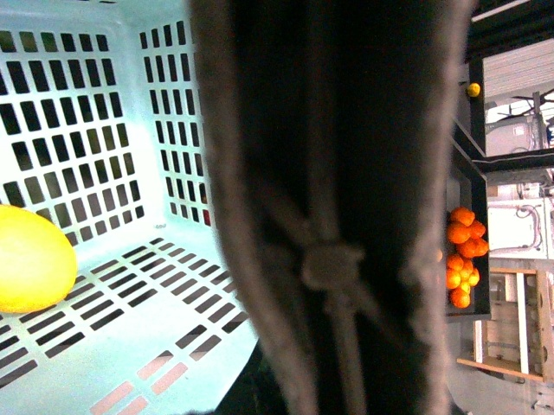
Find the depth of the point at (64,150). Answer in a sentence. Along the camera's viewing axis, the point at (64,150) is 28.1 cm out.
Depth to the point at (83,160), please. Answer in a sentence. From the lens, the point at (83,160) is about 29.2 cm away.
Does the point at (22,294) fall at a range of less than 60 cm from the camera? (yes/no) Yes.
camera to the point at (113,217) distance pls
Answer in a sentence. The range from the camera to the point at (113,217) is 32.6 cm.
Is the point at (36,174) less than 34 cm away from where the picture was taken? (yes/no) Yes.
